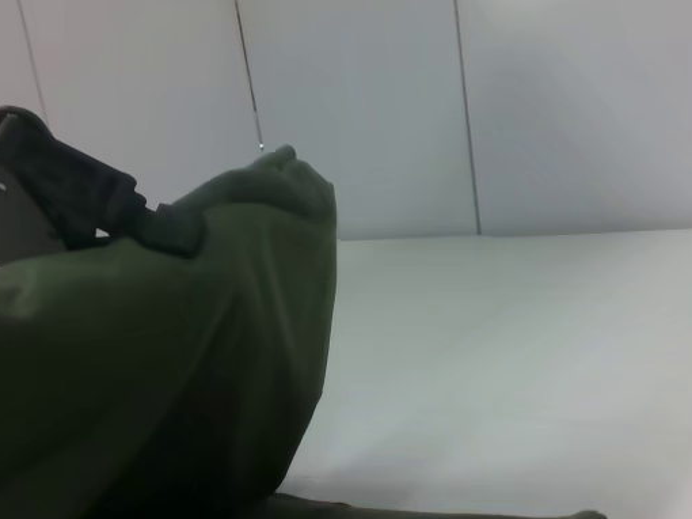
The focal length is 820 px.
Say whether the spot at pixel x=155, y=173 sits closer to the lens than the spot at pixel x=464, y=324 does. Answer in JSON.
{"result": false}
What is the distance between the camera and the spot at pixel x=537, y=239 in centimeters? Answer in JSON.
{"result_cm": 109.5}
How far apart, point to point, are the spot at pixel x=554, y=241 and the spot at pixel x=464, y=324 in centimeters? Answer in JSON.
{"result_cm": 34.9}
Quick one: depth of the spot at pixel x=481, y=177 in centimeters? Answer in JSON.
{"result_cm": 114.7}
Range to the spot at pixel x=494, y=211 in centimeters? Answer in JSON.
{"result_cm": 114.8}
What's the z-distance of the spot at pixel x=554, y=241 from the camera in centimeters? Answer in JSON.
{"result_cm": 106.9}
dist the spot at pixel x=155, y=173 to the spot at pixel x=494, y=211 in centimeters? Answer in JSON.
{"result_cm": 48.6}
